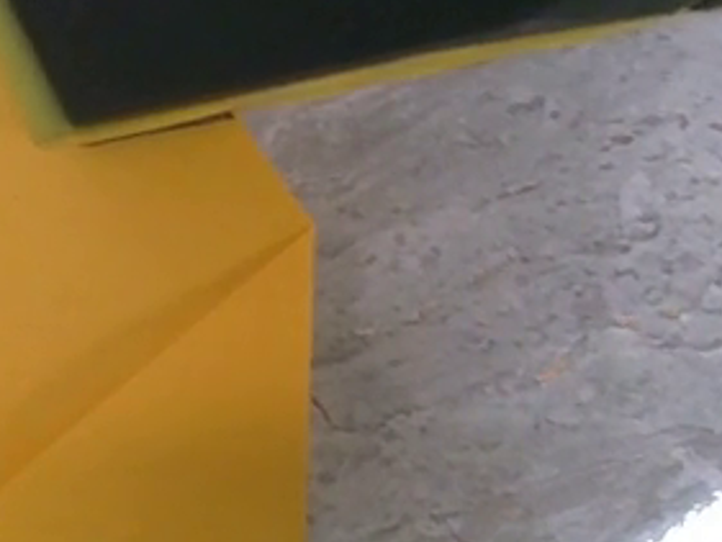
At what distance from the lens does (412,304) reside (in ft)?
0.472

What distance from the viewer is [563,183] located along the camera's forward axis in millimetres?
147

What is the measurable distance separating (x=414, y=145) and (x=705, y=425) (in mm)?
59

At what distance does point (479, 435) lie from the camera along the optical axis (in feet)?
0.474

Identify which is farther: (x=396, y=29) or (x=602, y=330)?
(x=602, y=330)

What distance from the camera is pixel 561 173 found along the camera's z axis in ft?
0.481

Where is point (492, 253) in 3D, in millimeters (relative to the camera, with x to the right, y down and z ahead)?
(19, -3, 145)

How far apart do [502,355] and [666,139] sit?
0.130 feet

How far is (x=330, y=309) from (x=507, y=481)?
0.035m

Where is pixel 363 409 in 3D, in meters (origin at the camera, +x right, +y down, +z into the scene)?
(0.000, 0.020, 0.143)

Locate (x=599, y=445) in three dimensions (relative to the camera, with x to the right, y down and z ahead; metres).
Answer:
(0.034, 0.025, 0.146)

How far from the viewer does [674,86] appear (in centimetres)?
14.9

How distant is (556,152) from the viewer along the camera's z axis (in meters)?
0.147

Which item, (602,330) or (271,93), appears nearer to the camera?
(271,93)

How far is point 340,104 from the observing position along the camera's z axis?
0.143 metres

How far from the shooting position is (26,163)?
103 mm

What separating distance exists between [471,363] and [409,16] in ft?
0.338

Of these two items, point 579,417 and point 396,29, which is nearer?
point 396,29

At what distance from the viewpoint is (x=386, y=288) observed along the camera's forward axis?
0.471 ft

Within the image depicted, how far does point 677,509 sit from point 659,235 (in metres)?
0.040

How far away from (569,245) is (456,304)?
0.019 m
